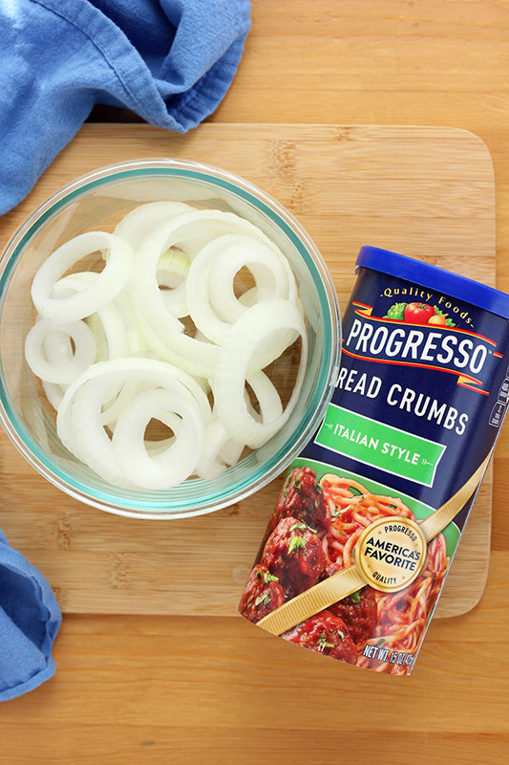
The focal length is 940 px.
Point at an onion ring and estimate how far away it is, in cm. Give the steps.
Location: (240, 367)
Edge pixels: (236, 440), (272, 300)
Size in the image = √((272 - 236)² + (440 - 300)²) = 145 px
Actual size ≈ 7.4 cm
Depth = focal length × actual size / size in the image = 940 × 7.4 / 145 = 48.0 cm
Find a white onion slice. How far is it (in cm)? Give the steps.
Location: (154, 296)
Edge pixels: (175, 360), (196, 210)
Size in the image = √((196 - 175)² + (360 - 210)²) = 151 px
Actual size ≈ 7.9 cm
Depth = focal length × actual size / size in the image = 940 × 7.9 / 151 = 49.2 cm
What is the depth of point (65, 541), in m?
0.556
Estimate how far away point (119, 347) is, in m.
0.502
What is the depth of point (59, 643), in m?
0.565
